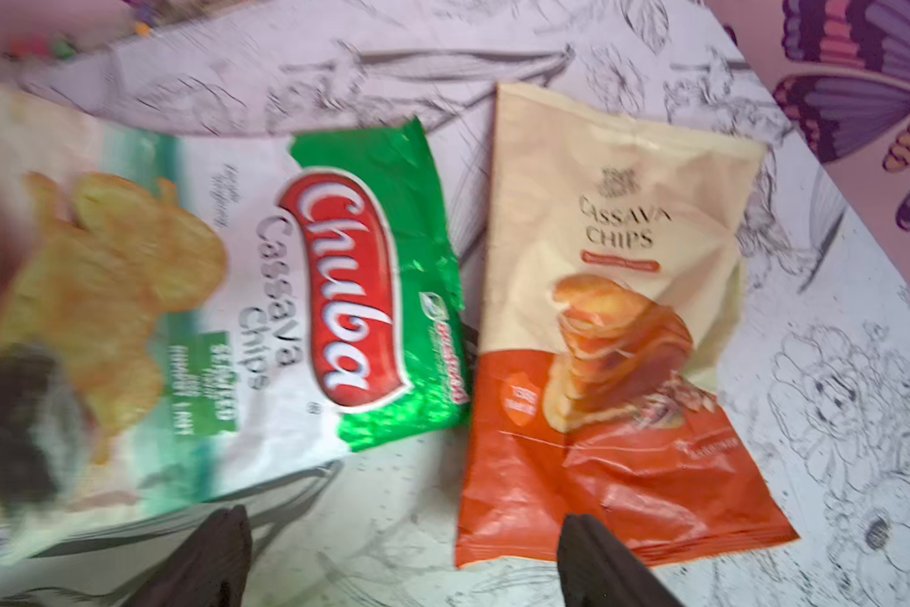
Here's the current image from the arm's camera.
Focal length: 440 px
<question>How far must I push the gripper forward so the fingertips line up with the orange-cream bag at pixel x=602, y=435?</question>
<answer>~12.3 centimeters</answer>
<question>gripper to the orange-cream bag: go left or go right?</question>
<answer>Right</answer>
